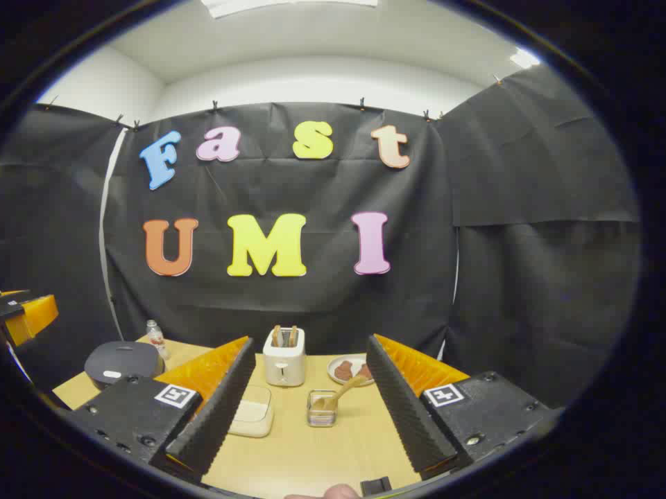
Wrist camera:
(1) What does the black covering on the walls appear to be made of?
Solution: The black covering appears to be made of fabric.
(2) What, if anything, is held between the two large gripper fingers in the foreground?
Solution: The gripper fingers are open and are not holding anything.
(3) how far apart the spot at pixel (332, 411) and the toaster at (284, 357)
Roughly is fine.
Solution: About 0.24 meters.
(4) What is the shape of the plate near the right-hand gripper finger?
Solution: Round
